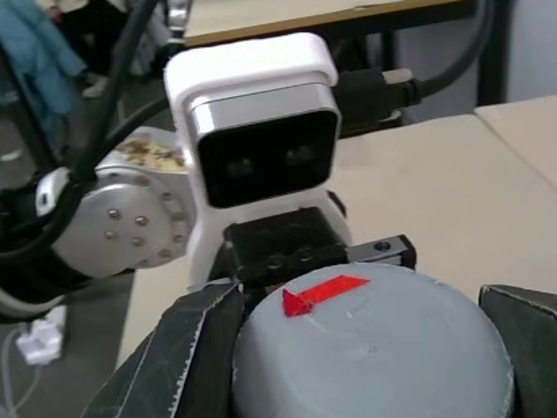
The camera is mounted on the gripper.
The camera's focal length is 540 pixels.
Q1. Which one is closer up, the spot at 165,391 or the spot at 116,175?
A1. The spot at 165,391

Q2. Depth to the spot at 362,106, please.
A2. Around 17.3 centimetres

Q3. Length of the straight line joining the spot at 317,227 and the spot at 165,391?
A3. Around 12.1 centimetres

